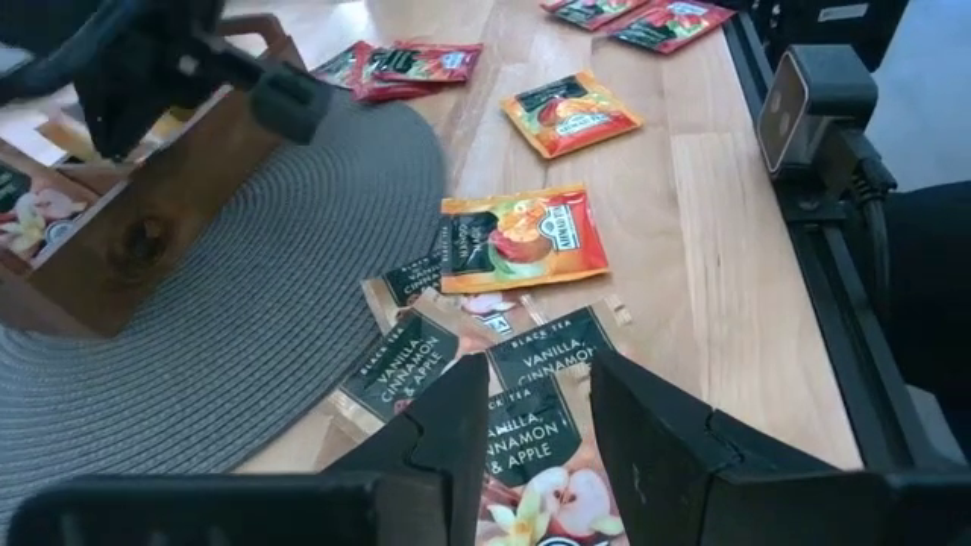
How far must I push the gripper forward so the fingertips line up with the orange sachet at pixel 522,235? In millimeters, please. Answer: 132 mm
